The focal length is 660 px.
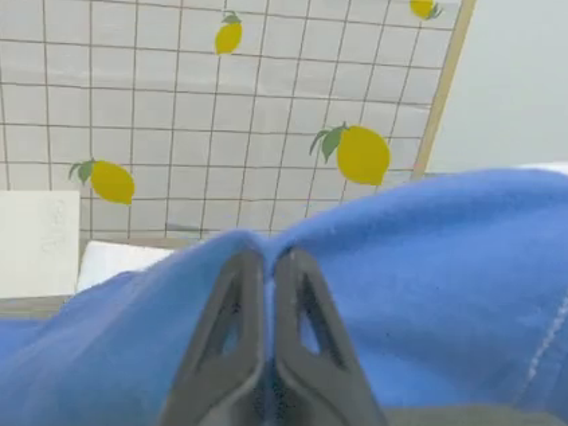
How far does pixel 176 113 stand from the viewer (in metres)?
0.803

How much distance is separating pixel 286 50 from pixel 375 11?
11.5cm

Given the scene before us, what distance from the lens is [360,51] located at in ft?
2.690

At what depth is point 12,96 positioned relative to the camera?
0.737 metres

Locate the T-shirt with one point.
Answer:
[467,304]

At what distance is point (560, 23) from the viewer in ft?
3.487

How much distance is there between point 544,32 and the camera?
1.064 m

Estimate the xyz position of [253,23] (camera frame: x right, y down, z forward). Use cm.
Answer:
(-3.8, -22.1, 76.7)

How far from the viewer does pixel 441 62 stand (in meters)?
0.854

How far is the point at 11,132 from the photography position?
76.0 cm

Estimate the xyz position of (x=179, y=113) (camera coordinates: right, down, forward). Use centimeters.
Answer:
(-13.1, -12.4, 80.4)

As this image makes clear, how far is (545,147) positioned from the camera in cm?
115.3
